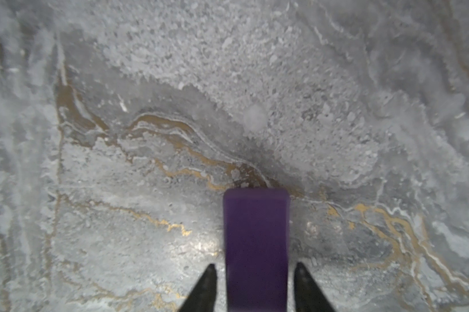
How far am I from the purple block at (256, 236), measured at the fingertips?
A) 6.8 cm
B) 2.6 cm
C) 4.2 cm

B

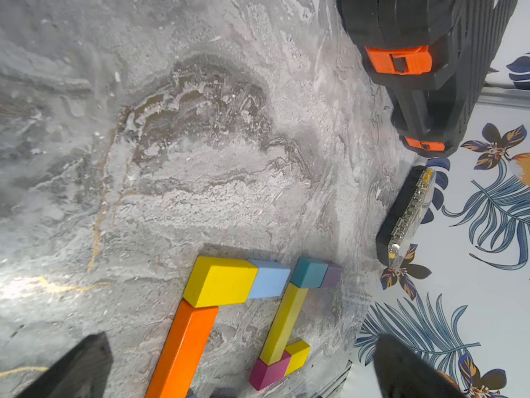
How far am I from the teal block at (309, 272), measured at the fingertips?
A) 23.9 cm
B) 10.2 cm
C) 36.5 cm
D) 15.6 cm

A

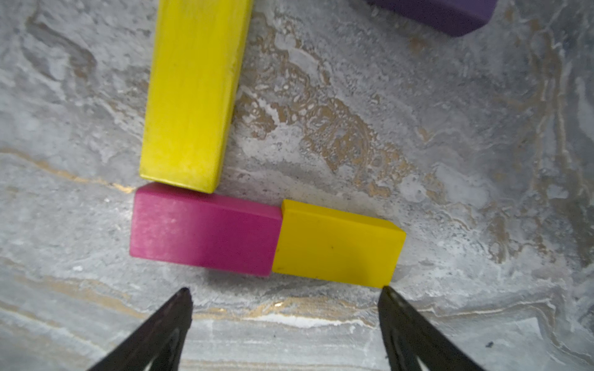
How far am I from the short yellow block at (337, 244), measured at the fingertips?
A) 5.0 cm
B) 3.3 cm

B

